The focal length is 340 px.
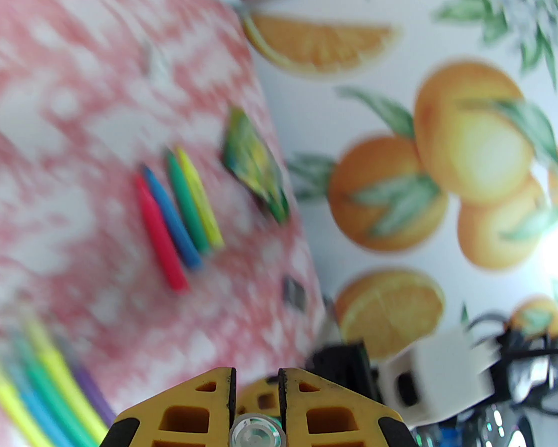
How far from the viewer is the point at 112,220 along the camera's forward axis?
262 mm

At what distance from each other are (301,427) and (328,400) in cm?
1.2

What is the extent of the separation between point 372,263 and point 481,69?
50.4cm

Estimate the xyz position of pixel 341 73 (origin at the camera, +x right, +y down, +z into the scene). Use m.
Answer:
(0.134, -0.310, 0.653)

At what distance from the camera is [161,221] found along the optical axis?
0.996ft

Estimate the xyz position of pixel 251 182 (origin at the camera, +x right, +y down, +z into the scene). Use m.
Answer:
(-0.038, -0.056, 0.468)

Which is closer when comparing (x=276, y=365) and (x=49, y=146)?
(x=49, y=146)

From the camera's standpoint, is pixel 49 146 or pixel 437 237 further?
pixel 437 237

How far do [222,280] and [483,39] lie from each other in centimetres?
68.8

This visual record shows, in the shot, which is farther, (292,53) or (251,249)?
(292,53)

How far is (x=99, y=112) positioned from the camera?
0.859ft

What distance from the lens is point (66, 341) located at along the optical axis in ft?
0.63

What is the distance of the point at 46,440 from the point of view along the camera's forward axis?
0.464ft

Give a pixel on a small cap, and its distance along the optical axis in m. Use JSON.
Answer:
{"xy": [256, 439], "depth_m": 0.069}

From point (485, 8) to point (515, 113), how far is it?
236mm

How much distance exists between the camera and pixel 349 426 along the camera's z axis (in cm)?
6.8

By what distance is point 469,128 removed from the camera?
600 mm

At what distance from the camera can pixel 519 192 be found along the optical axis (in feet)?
1.96
